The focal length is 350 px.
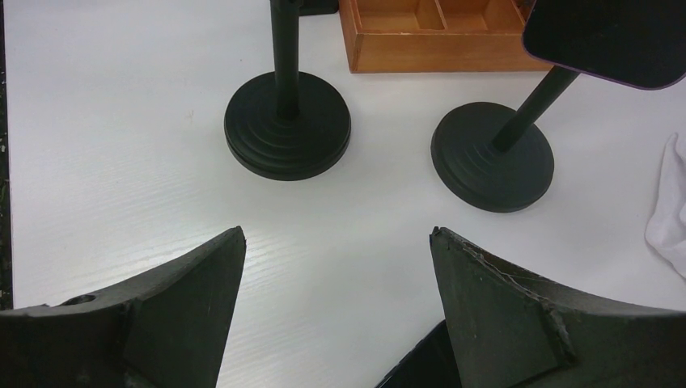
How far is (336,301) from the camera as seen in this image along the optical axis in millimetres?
256

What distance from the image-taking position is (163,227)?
0.879 feet

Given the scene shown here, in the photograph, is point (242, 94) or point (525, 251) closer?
point (525, 251)

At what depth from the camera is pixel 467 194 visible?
29.8 cm

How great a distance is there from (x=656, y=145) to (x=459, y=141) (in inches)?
8.71

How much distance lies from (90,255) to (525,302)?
0.29 metres

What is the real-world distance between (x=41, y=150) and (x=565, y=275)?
1.454 ft

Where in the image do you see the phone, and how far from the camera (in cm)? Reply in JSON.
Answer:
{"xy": [421, 368], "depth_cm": 23.7}

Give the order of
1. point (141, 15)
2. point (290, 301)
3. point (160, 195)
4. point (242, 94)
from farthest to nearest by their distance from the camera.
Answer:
1. point (141, 15)
2. point (242, 94)
3. point (160, 195)
4. point (290, 301)

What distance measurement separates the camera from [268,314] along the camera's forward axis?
0.814ft

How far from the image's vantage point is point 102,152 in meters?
0.29

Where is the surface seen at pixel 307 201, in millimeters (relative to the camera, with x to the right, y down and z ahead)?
(-28, 5, 289)

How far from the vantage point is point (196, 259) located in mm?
105

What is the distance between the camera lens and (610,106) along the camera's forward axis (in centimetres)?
37.3

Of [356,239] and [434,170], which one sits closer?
[356,239]

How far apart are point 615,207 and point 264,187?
0.32 meters

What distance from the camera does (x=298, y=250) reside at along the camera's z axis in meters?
0.27

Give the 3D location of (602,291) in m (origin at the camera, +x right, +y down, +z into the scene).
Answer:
(0.211, 0.078, 0.280)
